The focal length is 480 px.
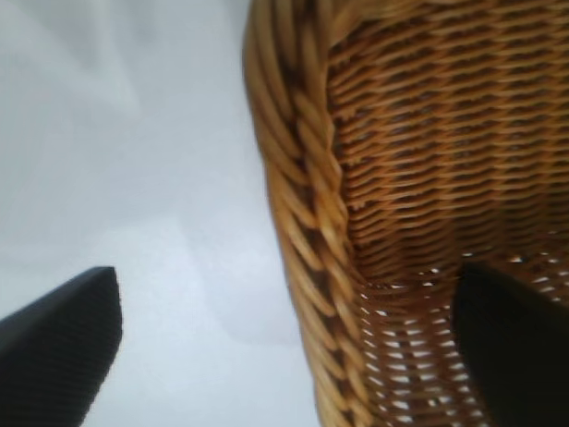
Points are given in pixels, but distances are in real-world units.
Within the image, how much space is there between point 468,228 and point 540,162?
0.136ft

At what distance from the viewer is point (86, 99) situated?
0.18 meters

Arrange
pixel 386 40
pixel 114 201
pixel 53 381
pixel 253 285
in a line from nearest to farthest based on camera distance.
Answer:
pixel 53 381 → pixel 386 40 → pixel 114 201 → pixel 253 285

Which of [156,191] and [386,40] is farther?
[156,191]

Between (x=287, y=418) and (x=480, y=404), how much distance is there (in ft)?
0.40

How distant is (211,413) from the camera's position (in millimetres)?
262

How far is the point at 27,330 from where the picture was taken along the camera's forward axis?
0.287 ft

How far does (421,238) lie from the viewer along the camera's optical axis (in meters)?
0.21

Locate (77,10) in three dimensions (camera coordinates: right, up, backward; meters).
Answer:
(-0.071, 0.070, -0.165)

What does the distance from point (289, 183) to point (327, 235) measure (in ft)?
0.05

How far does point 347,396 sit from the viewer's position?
0.14 metres

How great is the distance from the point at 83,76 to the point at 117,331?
10.0cm

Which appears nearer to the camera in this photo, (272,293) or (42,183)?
(42,183)

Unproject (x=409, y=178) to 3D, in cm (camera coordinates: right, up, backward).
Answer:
(5.2, 1.4, -19.7)

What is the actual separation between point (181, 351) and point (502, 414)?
0.553 ft

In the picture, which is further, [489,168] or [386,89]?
[489,168]

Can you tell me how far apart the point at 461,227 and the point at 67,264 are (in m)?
0.17

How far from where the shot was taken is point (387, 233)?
209 millimetres

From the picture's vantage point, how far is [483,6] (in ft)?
0.56

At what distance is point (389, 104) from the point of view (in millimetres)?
183

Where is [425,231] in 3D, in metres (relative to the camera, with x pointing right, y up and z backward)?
(0.062, -0.008, -0.210)

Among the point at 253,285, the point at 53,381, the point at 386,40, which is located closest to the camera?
the point at 53,381

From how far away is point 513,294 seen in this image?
10.0cm
